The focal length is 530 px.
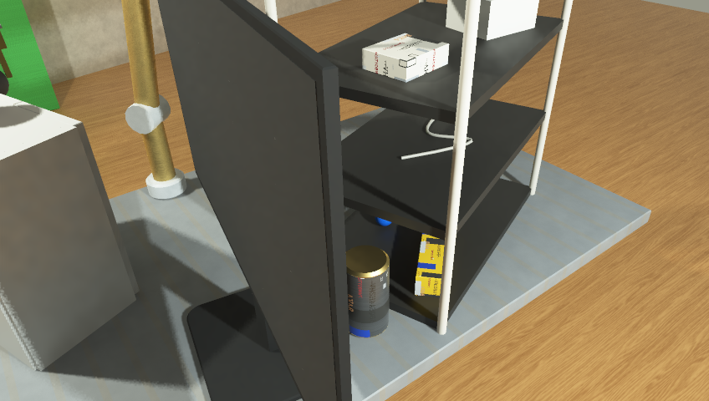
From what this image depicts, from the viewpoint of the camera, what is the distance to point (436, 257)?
2.688 ft

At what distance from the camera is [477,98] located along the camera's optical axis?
61.0 centimetres

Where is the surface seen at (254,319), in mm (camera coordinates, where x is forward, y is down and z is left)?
(780, 174, 146)

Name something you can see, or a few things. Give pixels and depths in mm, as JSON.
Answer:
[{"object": "can", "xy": [368, 290], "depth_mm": 703}, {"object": "box", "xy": [405, 57], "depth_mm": 650}, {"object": "monitor", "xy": [266, 200], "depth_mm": 434}]

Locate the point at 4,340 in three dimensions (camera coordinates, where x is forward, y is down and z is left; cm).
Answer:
(73.3, 19.3, 48.2)

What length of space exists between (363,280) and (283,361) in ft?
0.515

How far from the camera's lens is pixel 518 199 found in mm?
1015

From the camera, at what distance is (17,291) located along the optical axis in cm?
66.3

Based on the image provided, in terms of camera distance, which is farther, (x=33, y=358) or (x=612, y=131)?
(x=612, y=131)

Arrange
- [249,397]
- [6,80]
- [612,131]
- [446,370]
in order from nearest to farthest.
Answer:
[249,397]
[6,80]
[446,370]
[612,131]

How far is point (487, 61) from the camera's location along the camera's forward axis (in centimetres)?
71.1

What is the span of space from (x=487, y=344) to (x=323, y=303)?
1289 mm

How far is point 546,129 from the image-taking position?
0.974m

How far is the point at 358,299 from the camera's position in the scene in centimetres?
71.4

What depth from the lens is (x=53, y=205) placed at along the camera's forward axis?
26.40 inches

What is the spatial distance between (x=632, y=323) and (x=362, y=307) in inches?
47.52

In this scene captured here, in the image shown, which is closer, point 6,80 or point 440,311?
point 440,311

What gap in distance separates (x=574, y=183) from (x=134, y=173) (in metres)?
1.939
